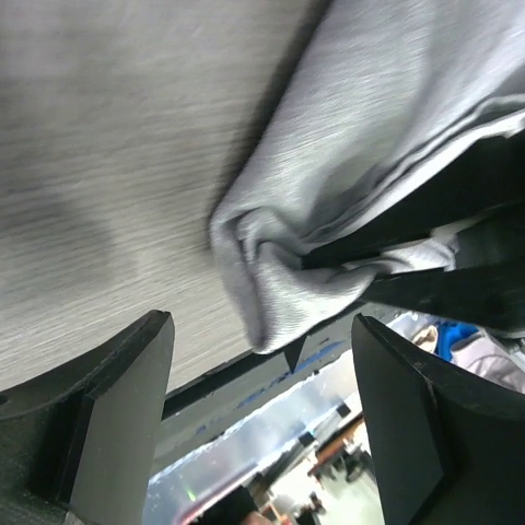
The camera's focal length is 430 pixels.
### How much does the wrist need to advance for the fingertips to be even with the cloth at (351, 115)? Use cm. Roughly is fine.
5 centimetres from the fingertips.

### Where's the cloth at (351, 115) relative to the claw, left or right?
Pretty sure it's right.

